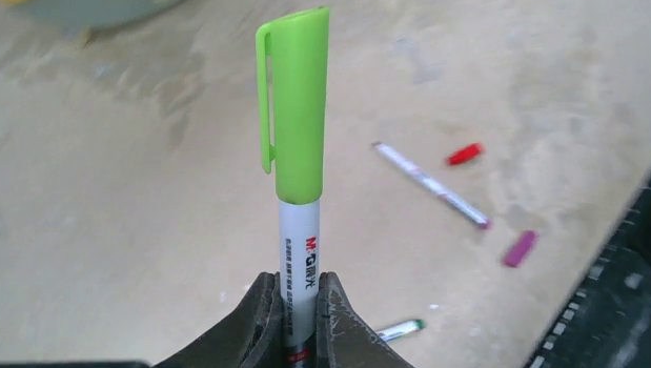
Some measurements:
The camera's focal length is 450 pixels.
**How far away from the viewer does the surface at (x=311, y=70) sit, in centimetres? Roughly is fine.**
Approx. 9 cm

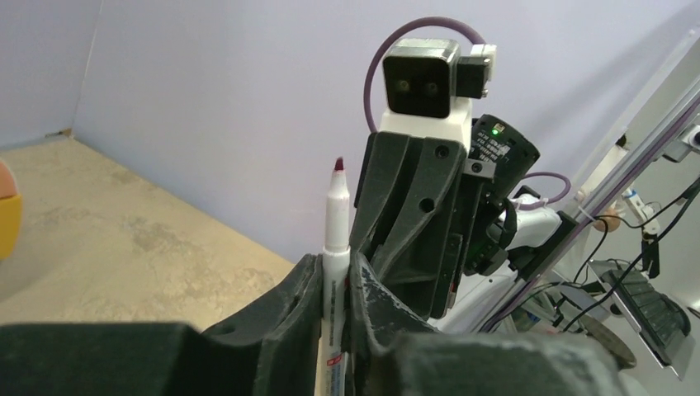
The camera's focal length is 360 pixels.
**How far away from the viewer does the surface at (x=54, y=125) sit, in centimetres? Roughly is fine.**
Approx. 74 cm

